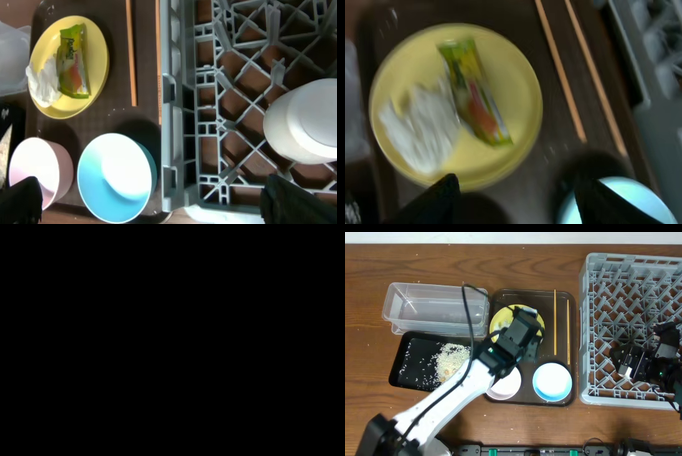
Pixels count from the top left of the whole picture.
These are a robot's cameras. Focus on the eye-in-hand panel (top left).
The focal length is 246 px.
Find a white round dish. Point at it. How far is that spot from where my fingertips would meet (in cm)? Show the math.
Where the fingertips would meet: pixel (146, 197), depth ≈ 9.5 cm
White round dish: pixel (331, 120), depth ≈ 16.9 cm
Ahead = object depth − fingertip depth = 16.9 − 9.5 = 7.4 cm
Right of the fingertips ≈ 12.8 cm
Down from the fingertips ≈ -2.6 cm
Straight-line distance = √(ahead² + right² + down²) = √(7.4² + 12.8² + (-2.6)²) = 15.0 cm
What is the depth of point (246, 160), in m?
0.29
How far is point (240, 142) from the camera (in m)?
0.30
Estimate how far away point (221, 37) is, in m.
0.28
